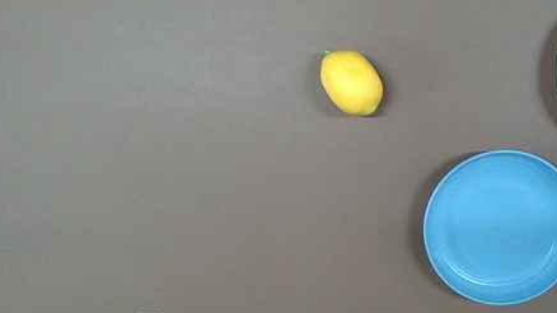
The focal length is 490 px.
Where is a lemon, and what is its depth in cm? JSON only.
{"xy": [352, 83], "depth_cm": 56.7}
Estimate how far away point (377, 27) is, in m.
0.619
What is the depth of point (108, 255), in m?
0.664
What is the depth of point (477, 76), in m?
0.620
